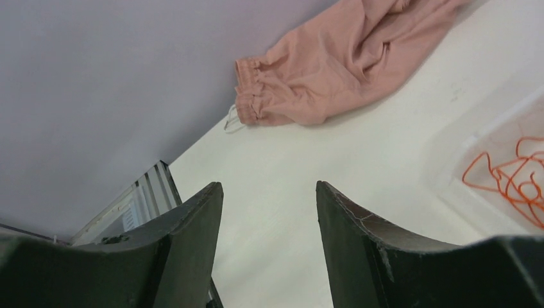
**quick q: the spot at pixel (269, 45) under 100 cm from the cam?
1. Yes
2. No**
1.

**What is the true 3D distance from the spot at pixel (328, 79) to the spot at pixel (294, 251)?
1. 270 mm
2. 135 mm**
1.

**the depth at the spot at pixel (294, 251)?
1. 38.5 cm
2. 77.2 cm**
1.

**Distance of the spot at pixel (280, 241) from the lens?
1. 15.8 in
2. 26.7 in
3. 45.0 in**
1.

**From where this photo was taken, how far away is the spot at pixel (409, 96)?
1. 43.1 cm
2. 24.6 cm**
1.

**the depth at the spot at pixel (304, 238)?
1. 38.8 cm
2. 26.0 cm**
1.

